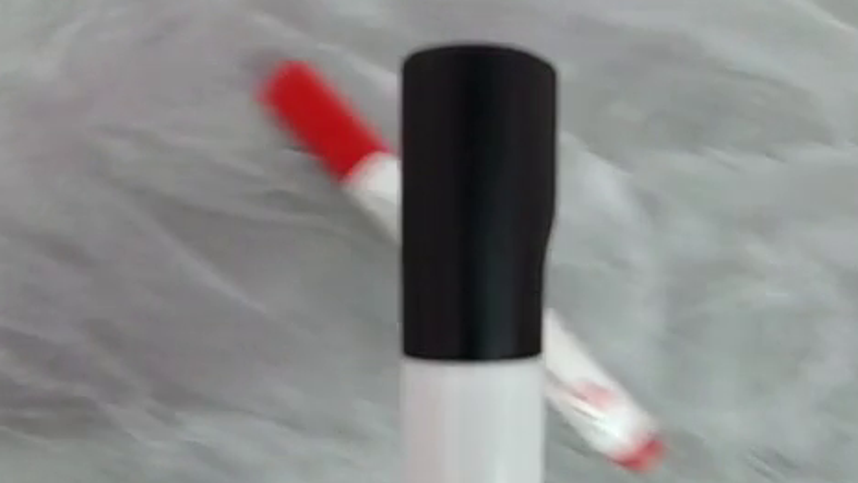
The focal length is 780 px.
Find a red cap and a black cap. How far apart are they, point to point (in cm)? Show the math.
Red cap: pixel (297, 94), depth ≈ 19.5 cm
Black cap: pixel (476, 102), depth ≈ 7.2 cm
Gap across the image ≈ 6.5 cm
Depth gap = 19.5 − 7.2 = 12.3 cm
Distance = √(gap across the image² + depth gap²) = √(6.5² + 12.3²) = 13.9 cm
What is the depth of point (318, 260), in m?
0.21
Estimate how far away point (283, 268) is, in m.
0.20
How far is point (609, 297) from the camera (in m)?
0.22
